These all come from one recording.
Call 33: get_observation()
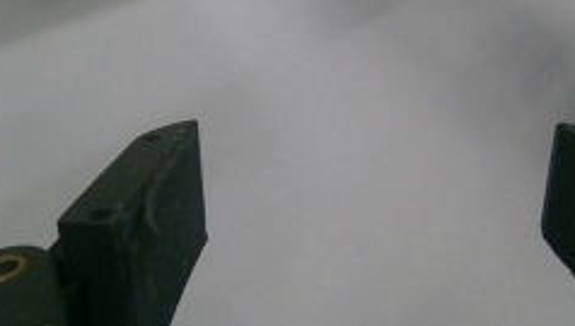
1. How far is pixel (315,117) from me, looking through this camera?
23.5 centimetres
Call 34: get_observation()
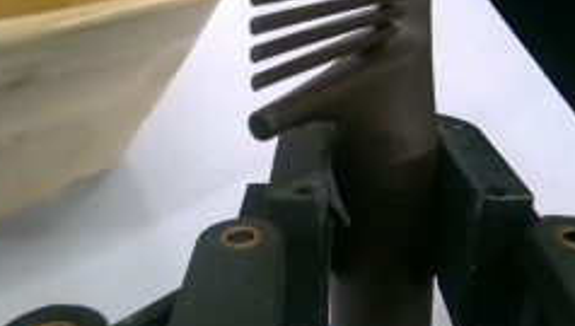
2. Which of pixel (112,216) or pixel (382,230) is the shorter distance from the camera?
Pixel (382,230)
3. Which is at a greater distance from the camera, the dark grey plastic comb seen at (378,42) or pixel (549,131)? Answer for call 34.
Pixel (549,131)
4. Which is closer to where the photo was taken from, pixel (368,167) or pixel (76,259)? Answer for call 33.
Pixel (76,259)
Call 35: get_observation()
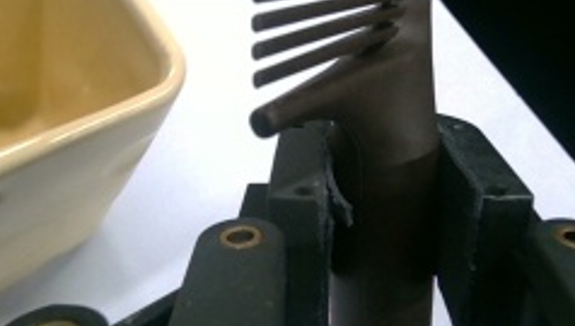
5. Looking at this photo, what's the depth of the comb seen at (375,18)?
7.9 centimetres
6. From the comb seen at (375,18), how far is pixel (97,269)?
18.3 centimetres
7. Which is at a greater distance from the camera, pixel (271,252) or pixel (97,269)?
Pixel (97,269)
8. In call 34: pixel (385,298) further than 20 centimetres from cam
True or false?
False
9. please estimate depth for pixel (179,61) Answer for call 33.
22.0 centimetres
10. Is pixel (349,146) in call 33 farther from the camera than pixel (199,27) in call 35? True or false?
False
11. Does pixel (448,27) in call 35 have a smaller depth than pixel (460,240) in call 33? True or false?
False
